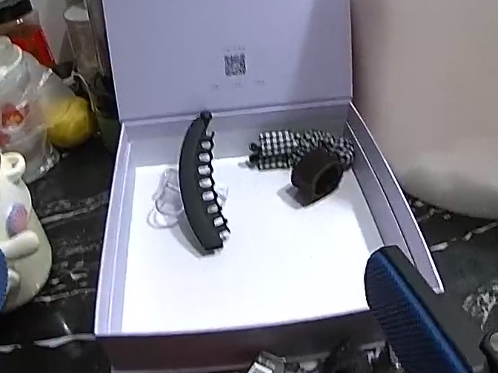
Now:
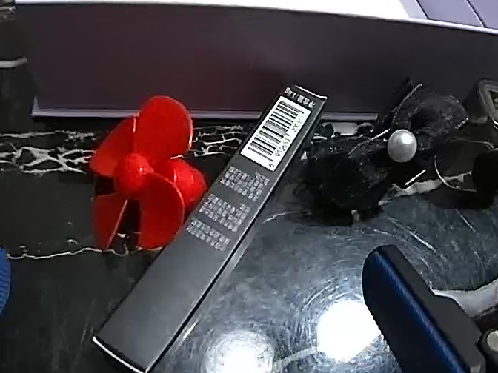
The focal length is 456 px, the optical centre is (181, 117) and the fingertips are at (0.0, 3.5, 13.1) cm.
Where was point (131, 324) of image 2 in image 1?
out of view
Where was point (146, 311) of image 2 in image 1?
out of view
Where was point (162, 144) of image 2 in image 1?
out of view
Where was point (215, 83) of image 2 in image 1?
[218, 356]
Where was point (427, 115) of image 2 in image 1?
[345, 370]
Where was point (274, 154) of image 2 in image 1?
out of view
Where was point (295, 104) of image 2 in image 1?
[263, 368]
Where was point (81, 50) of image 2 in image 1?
[136, 349]
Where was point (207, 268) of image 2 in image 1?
out of view
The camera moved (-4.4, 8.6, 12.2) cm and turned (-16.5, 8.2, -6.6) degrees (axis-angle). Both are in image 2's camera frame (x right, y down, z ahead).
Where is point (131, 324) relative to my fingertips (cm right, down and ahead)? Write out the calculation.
Same point in image 1: out of view, so can't triangulate
Estimated depth ≈ 11.4 cm
Right of the camera ≈ -1.4 cm
Down from the camera ≈ 5.6 cm
Offset = (right, down, depth) - fingertips = (-1.4, 5.6, 11.4) - (0.0, 3.5, 13.1) = (-1.4, 2.1, -1.7) cm
Between the fingers? maybe
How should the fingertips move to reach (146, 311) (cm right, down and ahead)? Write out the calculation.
Same point in image 1: out of view, so can't triangulate
Estimated depth ≈ 11.6 cm
Right of the camera ≈ -1.0 cm
Down from the camera ≈ 5.3 cm
Offset = (right, down, depth) - fingertips = (-1.0, 5.3, 11.6) - (0.0, 3.5, 13.1) = (-1.0, 1.8, -1.5) cm
Between the fingers? maybe
